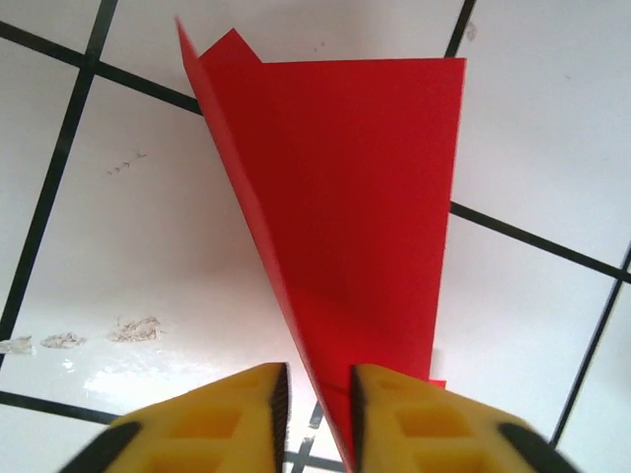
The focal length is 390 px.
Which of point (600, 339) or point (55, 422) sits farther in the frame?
point (600, 339)

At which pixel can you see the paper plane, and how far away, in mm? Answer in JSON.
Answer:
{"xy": [345, 198], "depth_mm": 124}

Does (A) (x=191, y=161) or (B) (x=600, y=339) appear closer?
(A) (x=191, y=161)

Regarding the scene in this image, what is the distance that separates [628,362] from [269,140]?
16.8 centimetres

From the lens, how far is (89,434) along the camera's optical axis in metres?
0.120

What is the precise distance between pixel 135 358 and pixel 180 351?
0.54 inches

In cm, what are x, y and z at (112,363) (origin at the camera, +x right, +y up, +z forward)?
(-6.2, -3.8, 11.9)

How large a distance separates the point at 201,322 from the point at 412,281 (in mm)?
71

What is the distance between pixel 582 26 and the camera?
135 millimetres

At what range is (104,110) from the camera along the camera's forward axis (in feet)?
0.361

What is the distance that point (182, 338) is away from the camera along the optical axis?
122 mm

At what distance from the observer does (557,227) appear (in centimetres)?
14.3

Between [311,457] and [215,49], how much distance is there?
137mm

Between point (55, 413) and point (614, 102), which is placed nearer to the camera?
point (55, 413)

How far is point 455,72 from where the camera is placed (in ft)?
0.414

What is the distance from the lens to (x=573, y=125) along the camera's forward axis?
13.9cm

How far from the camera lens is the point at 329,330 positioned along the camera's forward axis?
0.423 ft

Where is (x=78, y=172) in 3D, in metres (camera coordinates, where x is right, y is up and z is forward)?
(-0.067, 0.019, 0.111)
